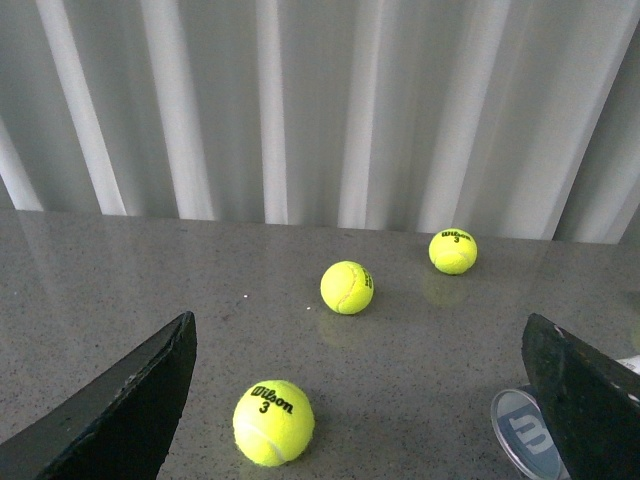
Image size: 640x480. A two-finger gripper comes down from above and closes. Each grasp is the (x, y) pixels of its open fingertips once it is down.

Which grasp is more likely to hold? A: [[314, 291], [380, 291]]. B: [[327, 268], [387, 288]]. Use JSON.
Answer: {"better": "A", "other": "slips"}

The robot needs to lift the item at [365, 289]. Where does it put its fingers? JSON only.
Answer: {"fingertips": [[318, 295], [375, 286]]}

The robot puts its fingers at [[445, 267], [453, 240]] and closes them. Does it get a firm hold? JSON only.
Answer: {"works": true}

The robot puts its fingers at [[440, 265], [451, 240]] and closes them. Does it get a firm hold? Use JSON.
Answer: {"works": true}

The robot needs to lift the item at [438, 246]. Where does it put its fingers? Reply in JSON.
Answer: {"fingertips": [[423, 247], [481, 260]]}

